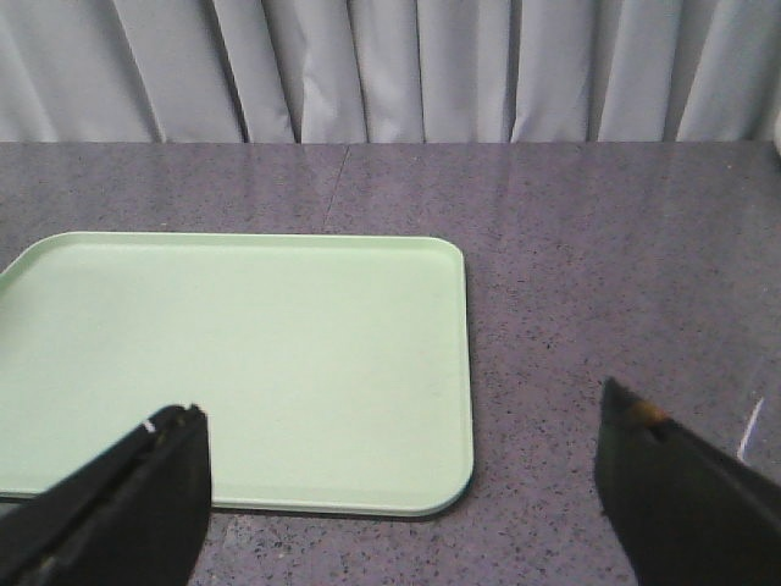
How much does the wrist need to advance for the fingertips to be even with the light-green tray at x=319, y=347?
Close to 279 millimetres.

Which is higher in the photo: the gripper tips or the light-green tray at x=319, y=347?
In the photo, the light-green tray at x=319, y=347 appears higher than the gripper tips.

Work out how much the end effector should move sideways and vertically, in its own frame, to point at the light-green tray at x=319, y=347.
In gripper coordinates, pointing the fingers straight at the light-green tray at x=319, y=347 calls for a shift of 52 millimetres left and 122 millimetres down.

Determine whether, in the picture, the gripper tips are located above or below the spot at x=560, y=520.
The gripper tips appear above the spot at x=560, y=520 in the picture.

